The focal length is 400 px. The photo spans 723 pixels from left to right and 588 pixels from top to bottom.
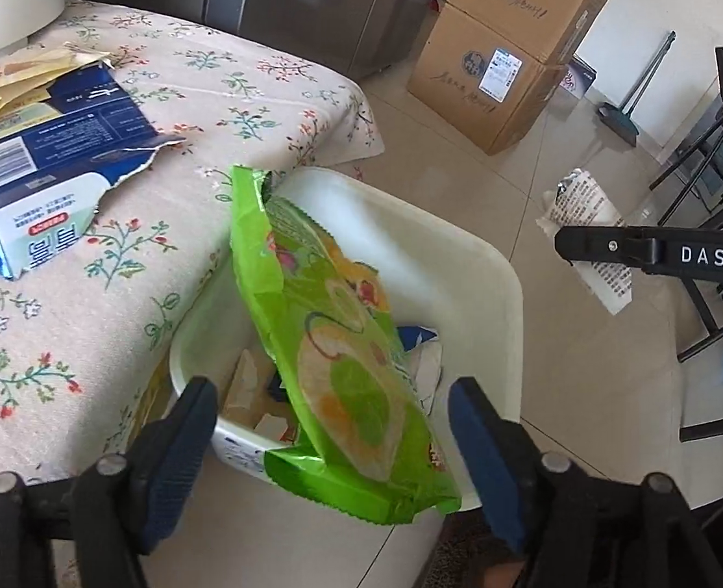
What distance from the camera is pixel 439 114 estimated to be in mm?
1025

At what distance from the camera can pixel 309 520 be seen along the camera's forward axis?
0.403 meters

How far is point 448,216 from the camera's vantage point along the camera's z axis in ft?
2.557

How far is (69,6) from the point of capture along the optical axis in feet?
0.956

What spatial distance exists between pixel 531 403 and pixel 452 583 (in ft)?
1.168

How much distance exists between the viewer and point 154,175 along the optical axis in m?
0.194

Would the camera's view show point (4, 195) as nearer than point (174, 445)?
No

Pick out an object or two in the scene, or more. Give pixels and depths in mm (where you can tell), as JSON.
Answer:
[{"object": "green onion-ring bag", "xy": [343, 368]}, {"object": "counter", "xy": [24, 342], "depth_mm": 123}, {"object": "white bin", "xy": [485, 277], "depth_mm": 344}, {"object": "torn blue carton", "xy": [50, 179], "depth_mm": 147}]

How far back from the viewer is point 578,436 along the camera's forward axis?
60.5 cm

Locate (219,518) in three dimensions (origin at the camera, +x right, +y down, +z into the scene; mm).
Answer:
(-151, 248, 369)

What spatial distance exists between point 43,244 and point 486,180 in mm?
932

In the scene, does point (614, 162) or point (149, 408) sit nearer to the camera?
point (149, 408)

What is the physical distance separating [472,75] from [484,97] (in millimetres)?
67

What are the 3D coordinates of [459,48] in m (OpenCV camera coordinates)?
(0.267, -0.630, 0.874)

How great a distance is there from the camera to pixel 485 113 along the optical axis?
3.064 feet

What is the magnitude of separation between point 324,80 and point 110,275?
25.1cm

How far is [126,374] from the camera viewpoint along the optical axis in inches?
5.76

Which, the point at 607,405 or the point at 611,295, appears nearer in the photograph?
the point at 611,295
